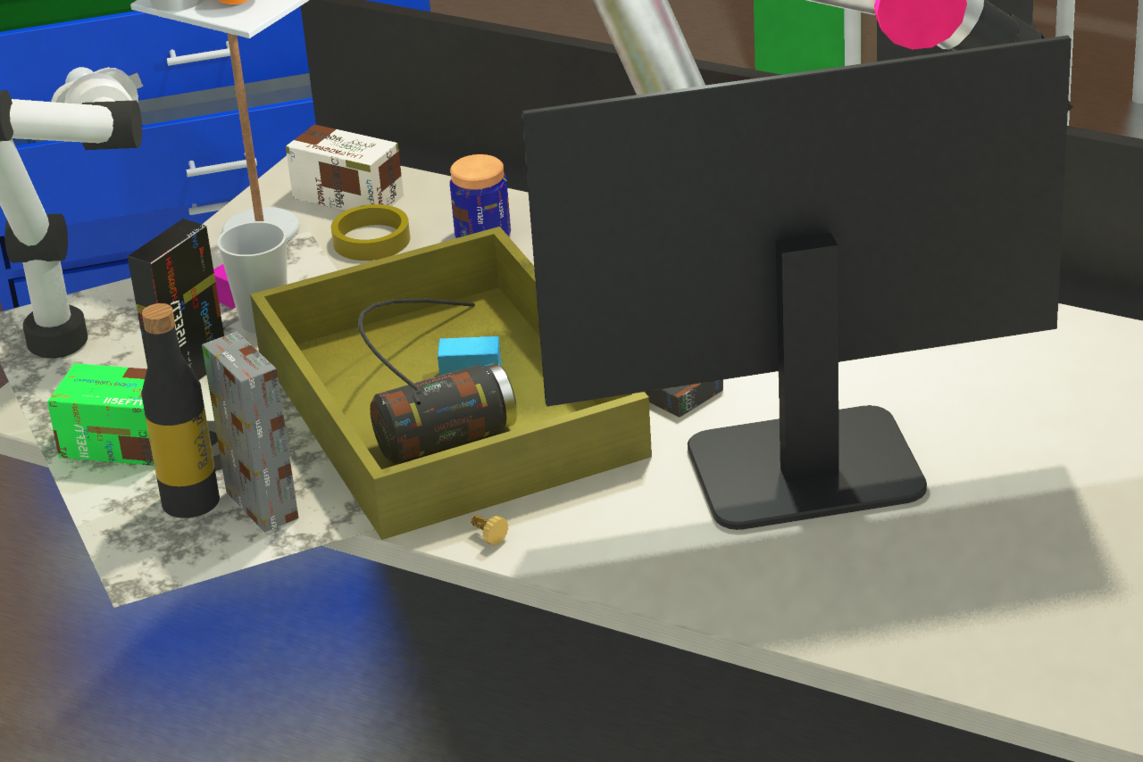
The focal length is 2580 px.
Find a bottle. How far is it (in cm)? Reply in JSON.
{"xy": [176, 421], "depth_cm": 257.9}
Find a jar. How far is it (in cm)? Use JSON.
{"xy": [443, 411], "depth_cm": 266.7}
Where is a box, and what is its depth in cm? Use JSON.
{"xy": [250, 430], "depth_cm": 254.7}
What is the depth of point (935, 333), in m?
2.58
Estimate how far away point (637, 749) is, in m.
3.25
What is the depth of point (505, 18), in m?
5.05
